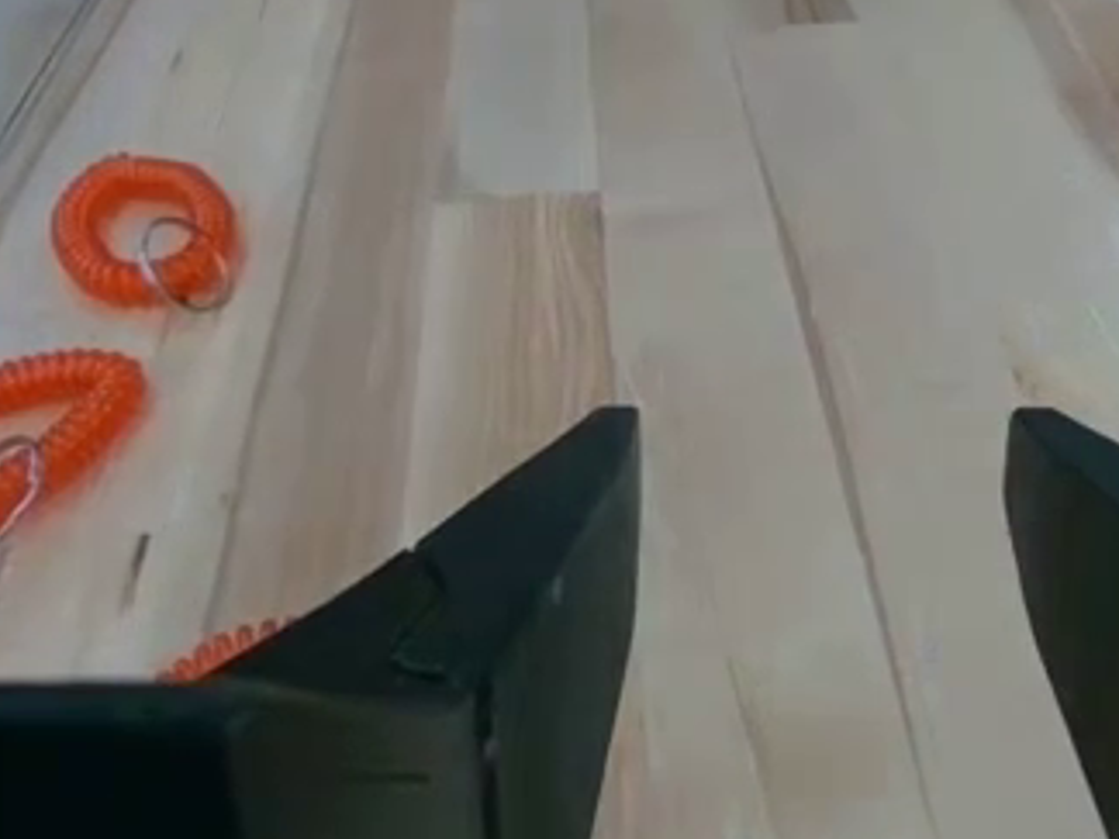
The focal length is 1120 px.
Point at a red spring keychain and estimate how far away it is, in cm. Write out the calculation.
Location: (188, 277)
Edge pixels: (52, 227), (235, 236)
Size in pixels = √((235 − 52)² + (236 − 227)²) = 183 px
True size ≈ 4.6 cm
Distance = focal length × true size / size in pixels = 1120 × 4.6 / 183 = 28.2 cm
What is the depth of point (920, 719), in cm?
18.9
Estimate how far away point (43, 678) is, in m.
0.196
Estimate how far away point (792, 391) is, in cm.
24.5
